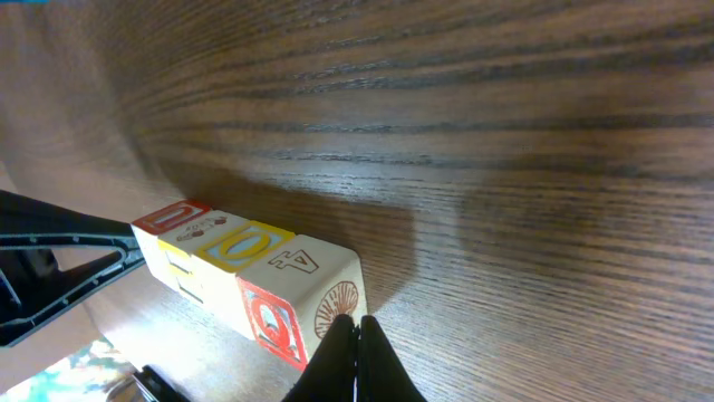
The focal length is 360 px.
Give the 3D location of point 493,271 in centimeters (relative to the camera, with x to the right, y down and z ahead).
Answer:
(3.6, 1.8, 9.2)

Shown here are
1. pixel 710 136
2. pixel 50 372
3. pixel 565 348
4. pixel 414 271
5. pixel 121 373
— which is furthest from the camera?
pixel 121 373

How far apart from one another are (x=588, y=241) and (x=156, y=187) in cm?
22.1

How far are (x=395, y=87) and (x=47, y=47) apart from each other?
280mm

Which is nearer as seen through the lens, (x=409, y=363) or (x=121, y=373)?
(x=409, y=363)

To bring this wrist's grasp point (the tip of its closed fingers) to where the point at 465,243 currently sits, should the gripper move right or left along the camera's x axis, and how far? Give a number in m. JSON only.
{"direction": "right", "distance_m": 0.029}

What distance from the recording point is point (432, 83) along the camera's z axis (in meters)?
0.08

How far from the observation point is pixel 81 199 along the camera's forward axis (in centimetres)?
36.2

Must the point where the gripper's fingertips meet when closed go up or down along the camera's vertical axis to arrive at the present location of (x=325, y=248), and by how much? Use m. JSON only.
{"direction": "up", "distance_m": 0.018}

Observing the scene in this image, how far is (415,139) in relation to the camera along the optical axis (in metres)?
0.09

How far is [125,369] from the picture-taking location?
91.28 inches

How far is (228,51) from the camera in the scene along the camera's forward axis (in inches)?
4.92

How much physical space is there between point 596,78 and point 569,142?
12mm

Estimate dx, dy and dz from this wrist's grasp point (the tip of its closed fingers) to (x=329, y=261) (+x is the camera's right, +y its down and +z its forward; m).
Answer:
(-0.008, -0.014, 0.026)

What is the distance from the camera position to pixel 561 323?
0.09 meters

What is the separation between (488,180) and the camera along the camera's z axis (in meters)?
0.08

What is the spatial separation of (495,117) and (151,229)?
154 millimetres

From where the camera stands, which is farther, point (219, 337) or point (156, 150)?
point (219, 337)

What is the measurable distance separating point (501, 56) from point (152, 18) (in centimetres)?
14.3

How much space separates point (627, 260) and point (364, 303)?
3.19 inches

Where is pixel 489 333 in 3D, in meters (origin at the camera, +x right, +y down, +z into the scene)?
(0.038, 0.037, 0.101)

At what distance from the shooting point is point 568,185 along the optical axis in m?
0.07

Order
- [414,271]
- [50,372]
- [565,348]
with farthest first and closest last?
[50,372] → [414,271] → [565,348]

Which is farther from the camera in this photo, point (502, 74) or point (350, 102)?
point (350, 102)

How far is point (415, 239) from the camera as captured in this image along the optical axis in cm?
10.4

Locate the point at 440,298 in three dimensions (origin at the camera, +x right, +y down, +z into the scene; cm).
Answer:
(2.6, 2.9, 10.8)

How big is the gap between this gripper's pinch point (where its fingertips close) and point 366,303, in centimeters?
3.6
